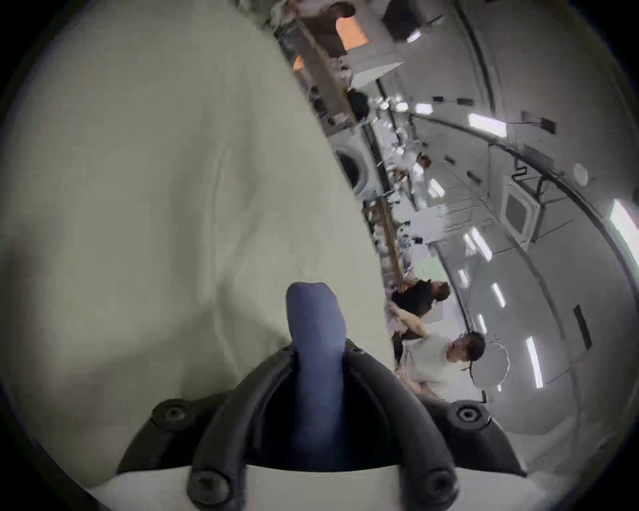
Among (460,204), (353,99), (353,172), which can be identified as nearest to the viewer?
(353,99)

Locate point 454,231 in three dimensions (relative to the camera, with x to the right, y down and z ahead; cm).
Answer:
(511.7, -96.1, 603.8)

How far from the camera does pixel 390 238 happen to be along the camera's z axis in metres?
1.67

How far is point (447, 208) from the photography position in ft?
19.29

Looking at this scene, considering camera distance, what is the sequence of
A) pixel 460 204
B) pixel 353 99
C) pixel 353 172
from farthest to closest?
pixel 460 204, pixel 353 172, pixel 353 99

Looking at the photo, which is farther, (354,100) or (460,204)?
(460,204)

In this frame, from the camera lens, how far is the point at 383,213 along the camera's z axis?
4.951 feet

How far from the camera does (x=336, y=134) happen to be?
111.5 centimetres

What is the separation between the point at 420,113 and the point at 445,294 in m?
7.32

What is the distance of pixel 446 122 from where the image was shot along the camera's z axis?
12.691 feet

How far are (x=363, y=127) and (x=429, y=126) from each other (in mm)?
8329

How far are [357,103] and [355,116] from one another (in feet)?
0.34

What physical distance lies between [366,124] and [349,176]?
0.42 meters

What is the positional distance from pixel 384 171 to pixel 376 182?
0.11m

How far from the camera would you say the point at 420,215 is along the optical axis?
6.31 metres

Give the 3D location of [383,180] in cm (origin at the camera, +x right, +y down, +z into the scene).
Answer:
(48.6, -57.9, 133.1)

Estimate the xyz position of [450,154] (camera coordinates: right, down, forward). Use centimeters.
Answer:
(581.1, -456.0, 636.4)

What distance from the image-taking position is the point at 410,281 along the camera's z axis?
1806 millimetres

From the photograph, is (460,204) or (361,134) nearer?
(361,134)

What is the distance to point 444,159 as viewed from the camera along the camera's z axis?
22.188ft

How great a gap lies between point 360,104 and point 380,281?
4.022 ft

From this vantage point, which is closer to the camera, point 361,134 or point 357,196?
point 361,134

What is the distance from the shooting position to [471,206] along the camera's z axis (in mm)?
5333
